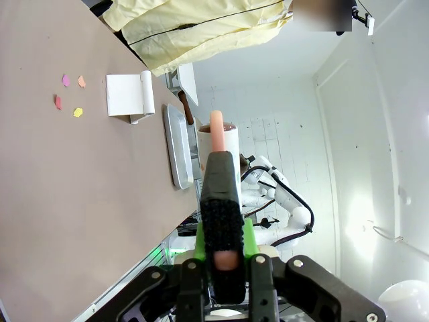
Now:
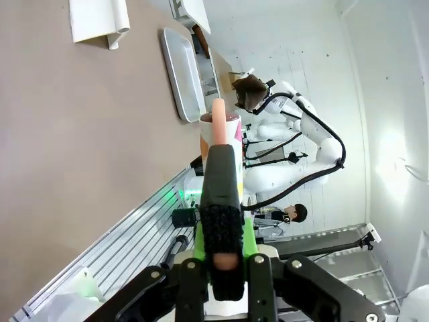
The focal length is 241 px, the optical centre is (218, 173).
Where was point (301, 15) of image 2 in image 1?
[279, 87]
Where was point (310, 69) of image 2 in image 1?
[284, 139]
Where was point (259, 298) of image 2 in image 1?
on the gripper
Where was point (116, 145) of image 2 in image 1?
[133, 205]
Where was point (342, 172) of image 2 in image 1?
[310, 236]
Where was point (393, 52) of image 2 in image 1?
[363, 122]
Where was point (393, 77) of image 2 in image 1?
[362, 145]
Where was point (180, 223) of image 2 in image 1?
hidden
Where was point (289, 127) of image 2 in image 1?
[263, 194]
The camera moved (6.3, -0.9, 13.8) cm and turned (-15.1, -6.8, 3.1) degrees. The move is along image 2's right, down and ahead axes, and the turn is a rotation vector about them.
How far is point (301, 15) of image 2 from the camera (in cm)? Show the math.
Match in image 1: (279, 87)
Lens distortion: too large to triangulate
Estimated depth ≈ 301.7 cm
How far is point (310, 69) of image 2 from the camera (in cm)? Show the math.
Match in image 1: (284, 139)
Lens distortion: too large to triangulate
Estimated depth ≈ 322.7 cm
